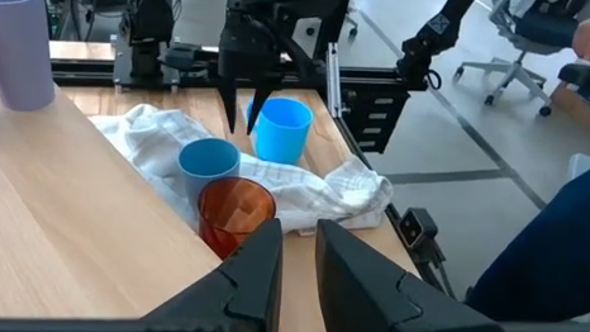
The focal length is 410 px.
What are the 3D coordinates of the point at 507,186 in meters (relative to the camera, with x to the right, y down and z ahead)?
(1.119, 0.111, 2.240)

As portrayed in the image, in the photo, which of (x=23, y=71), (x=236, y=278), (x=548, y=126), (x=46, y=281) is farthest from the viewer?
(x=548, y=126)

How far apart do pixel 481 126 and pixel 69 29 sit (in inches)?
103.73

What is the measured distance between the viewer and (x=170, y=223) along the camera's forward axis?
378 mm

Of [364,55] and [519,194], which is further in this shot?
[364,55]

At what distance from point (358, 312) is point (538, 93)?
348.9 cm

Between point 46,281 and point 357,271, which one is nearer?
point 357,271

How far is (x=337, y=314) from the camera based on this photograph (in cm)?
8.6

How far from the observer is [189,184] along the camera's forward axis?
0.497 meters

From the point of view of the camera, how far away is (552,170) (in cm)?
244.6

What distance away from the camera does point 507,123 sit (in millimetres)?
2787

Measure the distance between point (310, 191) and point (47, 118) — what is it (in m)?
0.350

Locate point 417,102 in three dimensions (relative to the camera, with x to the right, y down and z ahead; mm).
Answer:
(812, -428, 2805)

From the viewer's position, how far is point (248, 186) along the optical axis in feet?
1.606

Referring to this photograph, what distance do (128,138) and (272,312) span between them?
0.590 m

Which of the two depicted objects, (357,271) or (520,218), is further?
(520,218)

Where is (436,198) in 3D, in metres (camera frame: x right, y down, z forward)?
(0.685, 0.158, 2.047)

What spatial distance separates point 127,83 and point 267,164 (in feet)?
1.129

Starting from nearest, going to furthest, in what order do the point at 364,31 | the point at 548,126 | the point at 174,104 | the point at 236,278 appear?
the point at 236,278
the point at 174,104
the point at 548,126
the point at 364,31

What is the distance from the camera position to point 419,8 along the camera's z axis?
4010mm

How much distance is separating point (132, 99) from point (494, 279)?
0.868 meters

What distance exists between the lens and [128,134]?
60.1 centimetres

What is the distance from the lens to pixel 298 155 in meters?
0.679
